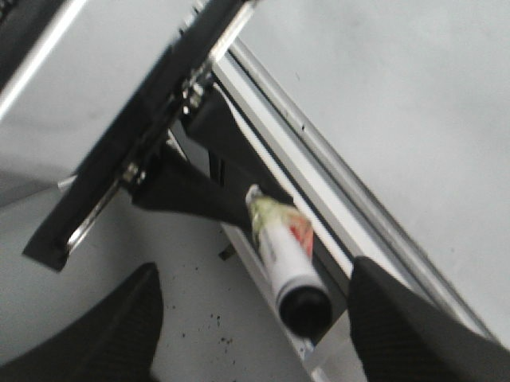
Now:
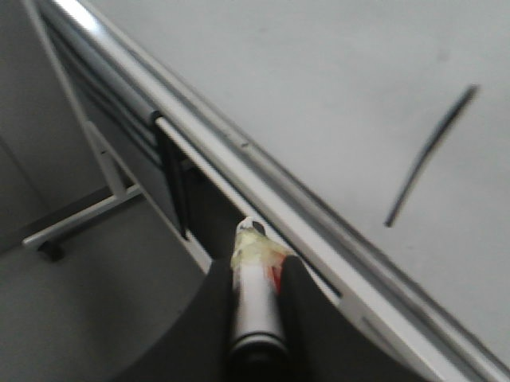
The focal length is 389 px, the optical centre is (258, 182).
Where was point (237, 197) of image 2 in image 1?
[282, 173]
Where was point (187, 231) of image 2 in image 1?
hidden
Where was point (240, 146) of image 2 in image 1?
[298, 129]
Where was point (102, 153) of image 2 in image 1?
hidden
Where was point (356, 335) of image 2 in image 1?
on the gripper
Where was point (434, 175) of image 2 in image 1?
[493, 192]
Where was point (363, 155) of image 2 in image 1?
[425, 161]
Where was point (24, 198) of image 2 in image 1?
hidden
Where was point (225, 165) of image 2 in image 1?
[277, 142]
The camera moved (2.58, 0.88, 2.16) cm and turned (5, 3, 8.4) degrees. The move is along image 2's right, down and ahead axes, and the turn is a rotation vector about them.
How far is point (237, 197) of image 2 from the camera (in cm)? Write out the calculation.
Same point in image 1: (282, 173)
Lens distortion: small
With the camera's turn undone = (282, 173) rotated by (-5, -3, -8.4) degrees = (263, 205)
Parallax in x = 263 − 237 = 26 px
Pixels from centre = 263 − 258 = 5 px
Depth = (focal length × move right − pixels from centre × move ahead) ÷ parallax = (389 × 2.58 − 5 × 2.16) ÷ 26 = (1003.62 − 10.8) ÷ 26 = 992.82 ÷ 26 = 38.2 cm
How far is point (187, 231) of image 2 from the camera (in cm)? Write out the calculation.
Same point in image 1: hidden, so can't triangulate
Estimated depth ≈ 66.2 cm
